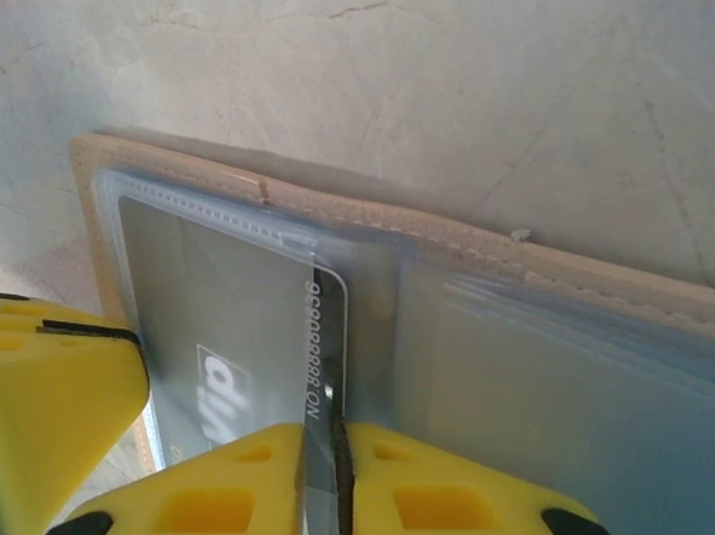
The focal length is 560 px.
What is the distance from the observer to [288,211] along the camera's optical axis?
0.297 feet

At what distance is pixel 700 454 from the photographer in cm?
7.1

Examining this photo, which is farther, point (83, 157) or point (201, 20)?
point (83, 157)

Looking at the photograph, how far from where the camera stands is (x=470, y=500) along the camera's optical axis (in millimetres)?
72

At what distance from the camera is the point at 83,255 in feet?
0.469

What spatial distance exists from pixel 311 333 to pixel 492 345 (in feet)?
0.098

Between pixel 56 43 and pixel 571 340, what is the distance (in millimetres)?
114

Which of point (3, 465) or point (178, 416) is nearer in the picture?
point (3, 465)

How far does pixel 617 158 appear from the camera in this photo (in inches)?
2.50

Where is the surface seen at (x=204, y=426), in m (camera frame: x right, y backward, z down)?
(-0.034, -0.124, 0.035)

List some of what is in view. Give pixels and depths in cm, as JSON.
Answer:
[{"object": "grey credit card", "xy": [221, 310], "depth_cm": 10.5}]

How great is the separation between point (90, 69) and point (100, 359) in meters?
0.060

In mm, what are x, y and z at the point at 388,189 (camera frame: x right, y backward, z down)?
(4, -82, -11)

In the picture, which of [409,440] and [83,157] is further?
[83,157]

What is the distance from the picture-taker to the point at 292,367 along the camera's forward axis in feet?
0.328

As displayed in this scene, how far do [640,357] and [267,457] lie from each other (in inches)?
1.96

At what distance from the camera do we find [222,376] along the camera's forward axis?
4.39 inches

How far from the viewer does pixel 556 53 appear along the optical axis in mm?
62
